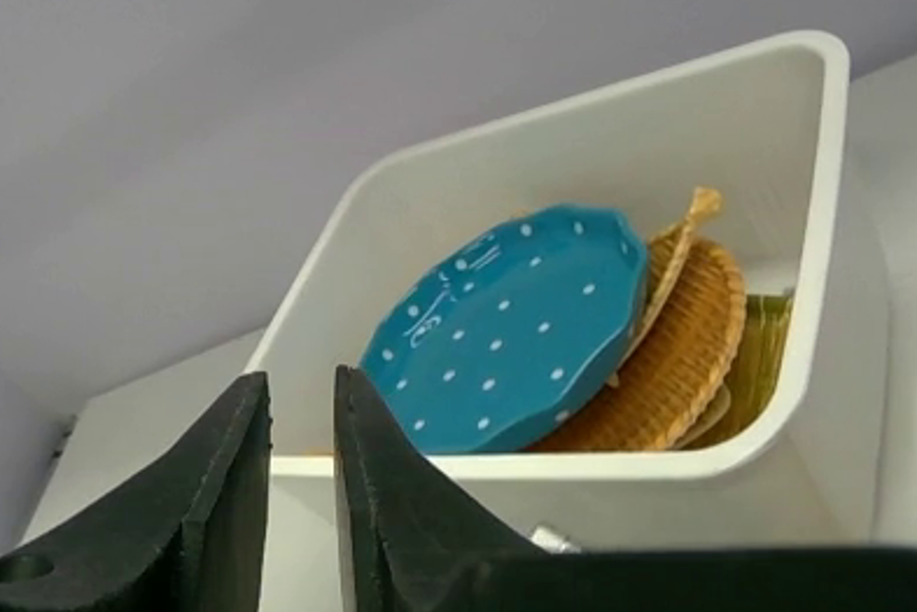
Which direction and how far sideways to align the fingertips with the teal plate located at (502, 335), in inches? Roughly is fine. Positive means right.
+4
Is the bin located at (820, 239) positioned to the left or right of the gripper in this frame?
right
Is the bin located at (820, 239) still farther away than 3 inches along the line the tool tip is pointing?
Yes.
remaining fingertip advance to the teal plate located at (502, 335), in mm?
228
